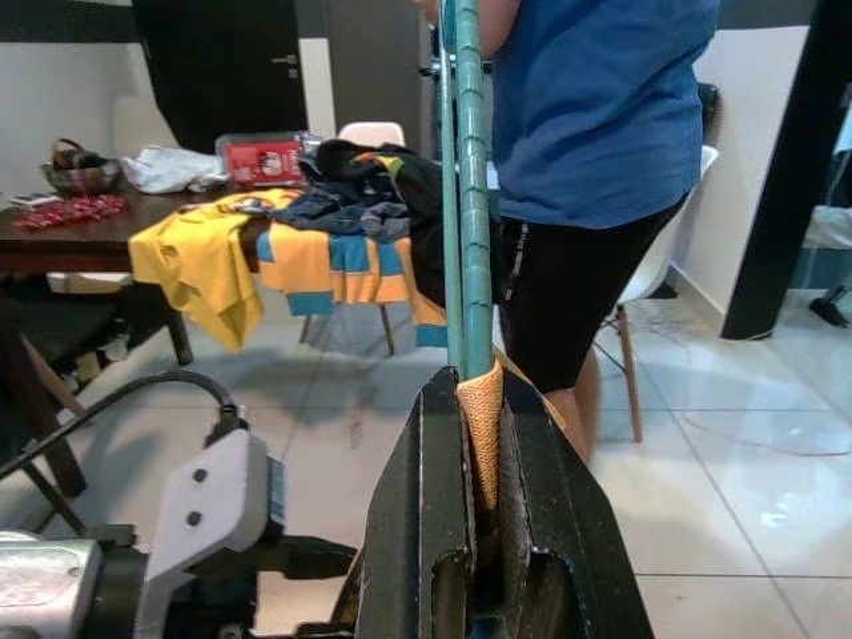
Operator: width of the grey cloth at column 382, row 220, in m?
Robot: 0.087
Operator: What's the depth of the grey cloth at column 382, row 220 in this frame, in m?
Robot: 0.976
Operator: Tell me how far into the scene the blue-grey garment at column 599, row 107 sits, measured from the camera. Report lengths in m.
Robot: 0.665
